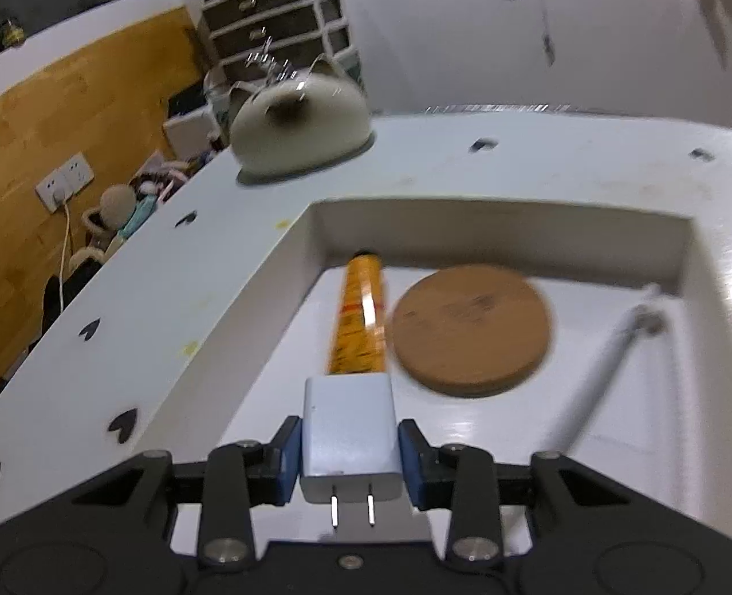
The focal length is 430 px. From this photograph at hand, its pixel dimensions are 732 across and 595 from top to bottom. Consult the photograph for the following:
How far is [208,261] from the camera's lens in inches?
15.28

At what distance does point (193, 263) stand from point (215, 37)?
0.933 meters

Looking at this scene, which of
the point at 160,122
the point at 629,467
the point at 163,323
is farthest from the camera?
the point at 160,122

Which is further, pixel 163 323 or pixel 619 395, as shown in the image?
pixel 163 323

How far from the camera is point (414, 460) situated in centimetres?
9.7

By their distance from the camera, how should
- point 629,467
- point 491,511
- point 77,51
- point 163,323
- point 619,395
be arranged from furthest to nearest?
point 77,51, point 163,323, point 619,395, point 629,467, point 491,511

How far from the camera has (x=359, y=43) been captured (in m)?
1.086

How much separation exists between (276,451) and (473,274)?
200 mm

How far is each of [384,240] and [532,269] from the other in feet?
0.350

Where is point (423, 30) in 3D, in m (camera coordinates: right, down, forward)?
(0.162, -0.740, 1.006)

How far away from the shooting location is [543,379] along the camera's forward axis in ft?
0.685

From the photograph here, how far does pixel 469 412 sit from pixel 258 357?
0.445 ft

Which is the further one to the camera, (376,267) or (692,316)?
(376,267)

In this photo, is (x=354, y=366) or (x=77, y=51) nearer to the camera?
(x=354, y=366)

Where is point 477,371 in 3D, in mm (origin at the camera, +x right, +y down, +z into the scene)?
(58, 38, 214)

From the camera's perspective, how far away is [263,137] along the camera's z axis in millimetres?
451

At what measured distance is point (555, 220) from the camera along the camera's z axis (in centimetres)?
24.5

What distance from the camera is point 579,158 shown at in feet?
1.218

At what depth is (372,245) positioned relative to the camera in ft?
1.026

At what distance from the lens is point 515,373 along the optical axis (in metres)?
0.208

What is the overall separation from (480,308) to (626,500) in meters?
0.187

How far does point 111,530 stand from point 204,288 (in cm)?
32.4

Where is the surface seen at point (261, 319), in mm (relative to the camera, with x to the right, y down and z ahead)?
(-66, 14, 265)
